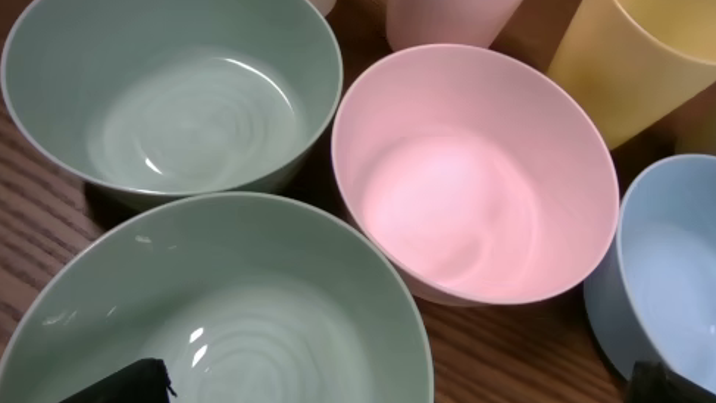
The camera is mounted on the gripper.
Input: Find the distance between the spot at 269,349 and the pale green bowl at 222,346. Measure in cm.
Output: 1.8
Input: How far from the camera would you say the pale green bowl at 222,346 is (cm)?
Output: 18.7
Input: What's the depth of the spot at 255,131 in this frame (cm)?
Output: 23.4
